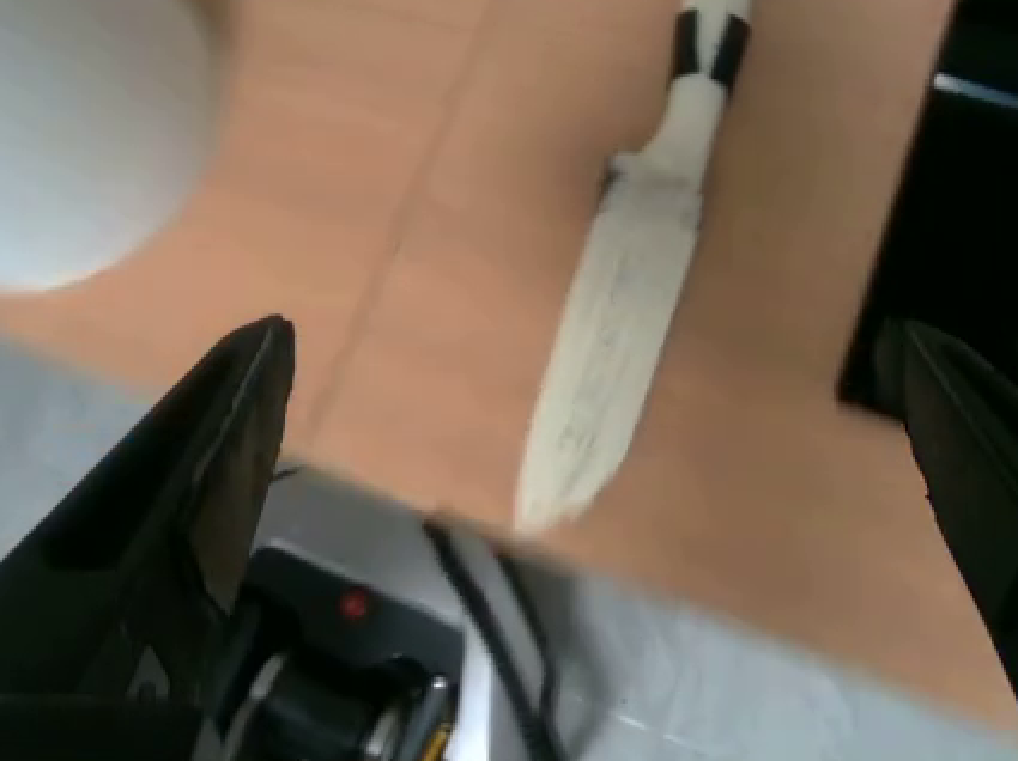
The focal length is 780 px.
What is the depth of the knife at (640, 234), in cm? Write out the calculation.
True size ≈ 4.3 cm
Edges: (594, 219), (694, 252)
Apparent size = √((694 − 594)² + (252 − 219)²) = 105 px
Depth = focal length × true size ÷ apparent size = 780 × 4.3 ÷ 105 = 31.9 cm
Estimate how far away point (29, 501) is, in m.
1.194
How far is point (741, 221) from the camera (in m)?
0.320
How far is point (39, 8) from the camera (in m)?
0.263
